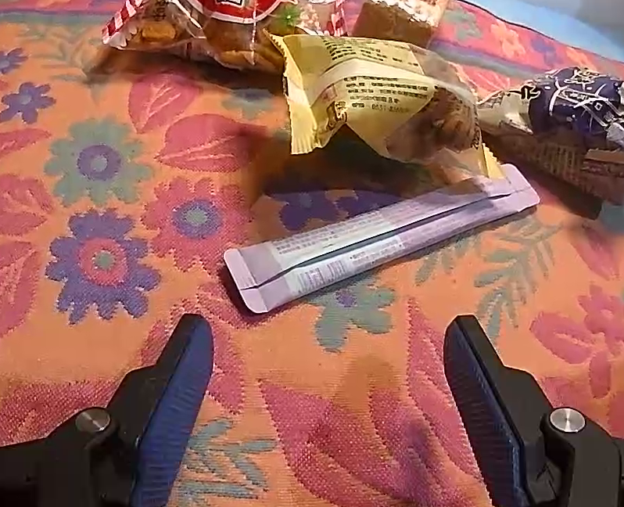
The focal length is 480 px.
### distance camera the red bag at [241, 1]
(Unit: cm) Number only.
19.5

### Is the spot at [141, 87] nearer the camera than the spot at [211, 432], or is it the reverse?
spot at [211, 432]

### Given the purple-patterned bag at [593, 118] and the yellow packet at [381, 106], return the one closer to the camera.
yellow packet

